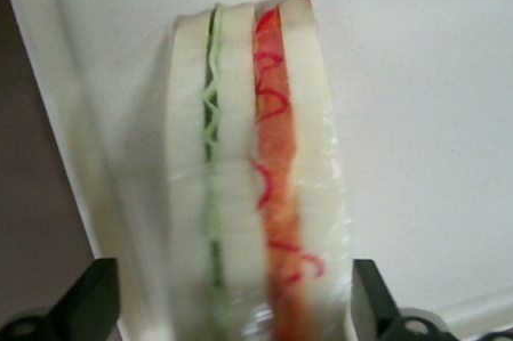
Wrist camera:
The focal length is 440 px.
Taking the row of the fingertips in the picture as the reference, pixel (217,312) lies below it.
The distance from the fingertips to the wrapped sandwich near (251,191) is 2 in.
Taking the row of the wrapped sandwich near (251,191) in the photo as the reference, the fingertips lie below it.
